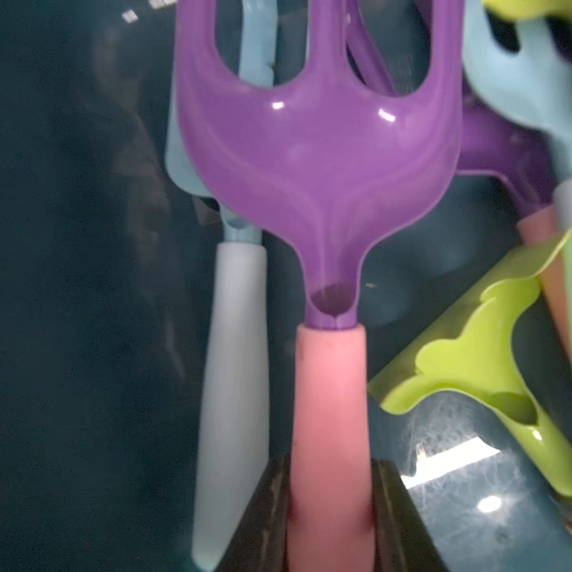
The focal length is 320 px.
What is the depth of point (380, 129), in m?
0.079
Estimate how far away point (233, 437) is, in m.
0.105
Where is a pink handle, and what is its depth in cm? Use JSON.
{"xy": [331, 517], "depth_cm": 6.9}
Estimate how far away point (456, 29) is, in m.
0.081
